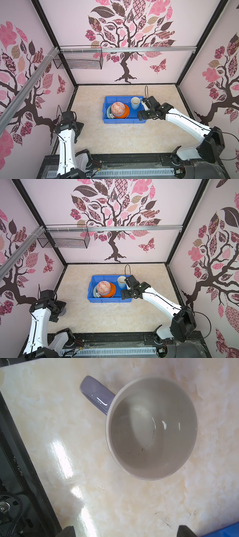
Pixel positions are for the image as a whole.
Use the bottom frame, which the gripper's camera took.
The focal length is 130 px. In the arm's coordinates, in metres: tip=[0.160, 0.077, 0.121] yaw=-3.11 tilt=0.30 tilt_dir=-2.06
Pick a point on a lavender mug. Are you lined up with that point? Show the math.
Lavender mug: pixel (151, 427)
Where the gripper would land: (111, 481)
Offset right in the picture ≈ 0.063 m
Offset up in the picture ≈ 0.081 m
Picture right, in the arm's axes = (cos(yaw), sin(yaw)) = (cos(-3.11), sin(-3.11)) = (-1.000, -0.032)
Picture up, in the arm's axes = (-sin(yaw), cos(yaw)) = (0.032, -1.000)
Move = offset right × picture right + offset up × picture up = 0.063 × (-1.000, -0.032) + 0.081 × (0.032, -1.000) = (-0.060, -0.083) m
Goal = tip + move = (0.160, 0.077) + (-0.060, -0.083) = (0.100, -0.006) m
Length of the move = √((-0.060)² + (-0.083)²) = 0.102 m
Lined up (within 0.02 m)? 0.102 ≥ 0.02, so no
